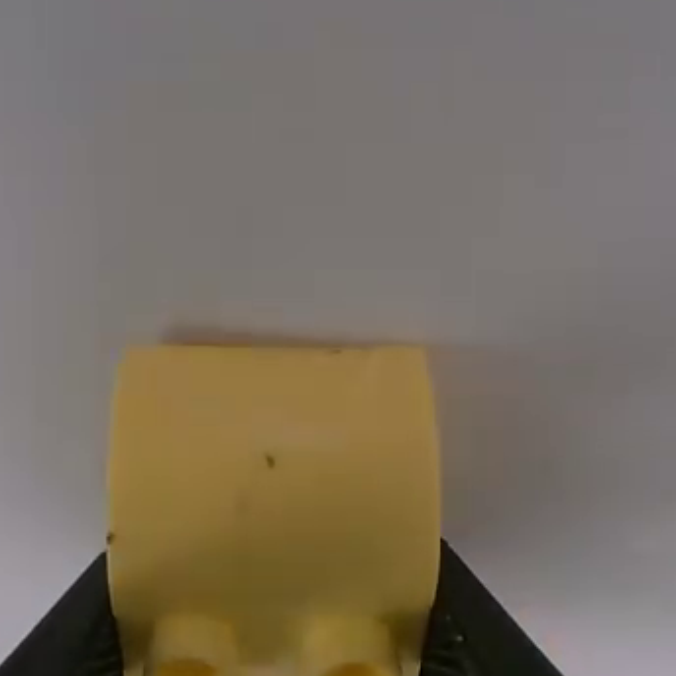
to reach the yellow block at x=272, y=488 the gripper should move how much each direction in its frame
[a] left by 0.000 meters, down by 0.026 meters, back by 0.013 meters [b] left by 0.000 meters, up by 0.026 meters, back by 0.013 meters
-> b
